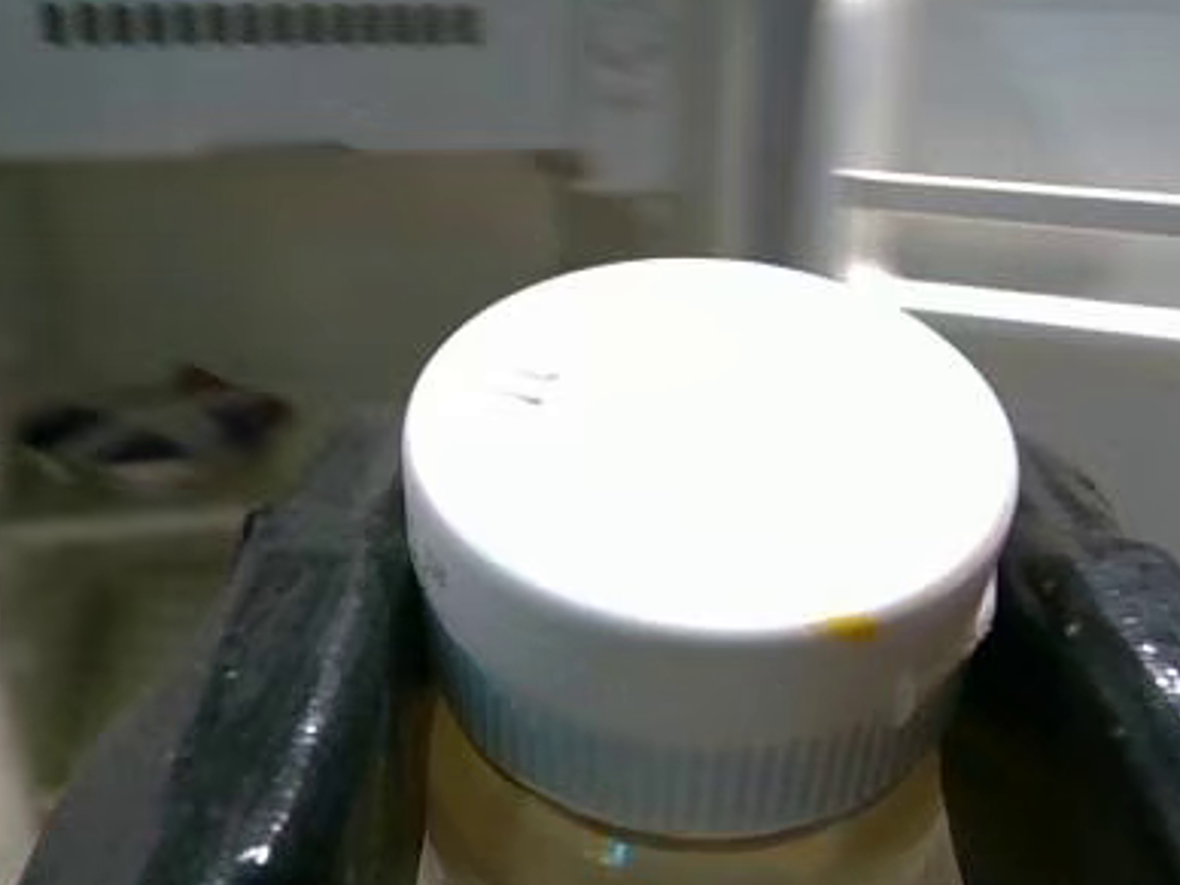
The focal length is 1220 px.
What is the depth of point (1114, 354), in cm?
42.5
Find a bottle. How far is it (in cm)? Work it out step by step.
Position in the image: (716, 488)
Edge pixels: (439, 714), (941, 714)
Size in the image = 941 - 439 = 502 px
True size ≈ 3.0 cm
Depth = focal length · true size / size in the image = 1220 · 3.0 / 502 = 7.3 cm
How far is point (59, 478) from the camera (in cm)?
69.6
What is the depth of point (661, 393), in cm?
7.7
